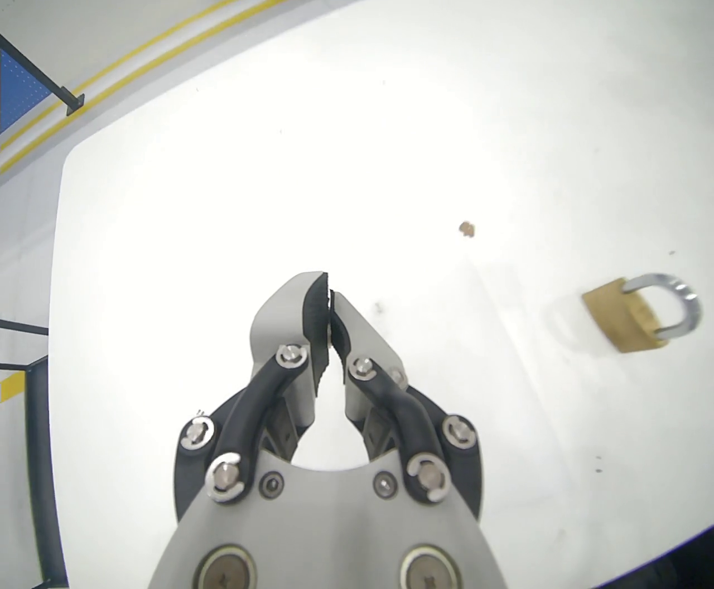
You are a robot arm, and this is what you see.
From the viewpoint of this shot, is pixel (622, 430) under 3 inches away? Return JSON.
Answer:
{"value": false}
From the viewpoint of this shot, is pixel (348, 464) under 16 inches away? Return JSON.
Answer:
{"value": true}
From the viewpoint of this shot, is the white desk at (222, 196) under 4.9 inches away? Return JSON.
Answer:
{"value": false}
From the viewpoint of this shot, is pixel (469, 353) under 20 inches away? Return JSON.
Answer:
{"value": true}
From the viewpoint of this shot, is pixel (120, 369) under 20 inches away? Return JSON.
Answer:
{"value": true}
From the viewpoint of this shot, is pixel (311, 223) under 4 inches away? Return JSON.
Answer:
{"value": false}
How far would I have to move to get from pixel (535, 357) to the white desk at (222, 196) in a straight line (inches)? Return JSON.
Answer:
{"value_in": 11.5}
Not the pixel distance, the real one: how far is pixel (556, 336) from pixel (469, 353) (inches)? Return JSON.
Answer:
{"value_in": 2.3}
